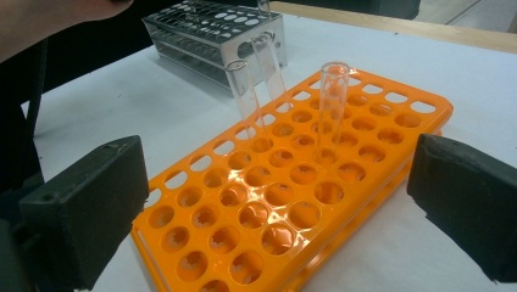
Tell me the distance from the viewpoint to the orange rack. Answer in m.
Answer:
The depth is 0.170 meters.
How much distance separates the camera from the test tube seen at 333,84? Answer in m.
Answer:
That's 0.145 meters.
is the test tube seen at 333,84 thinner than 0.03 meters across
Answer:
Yes
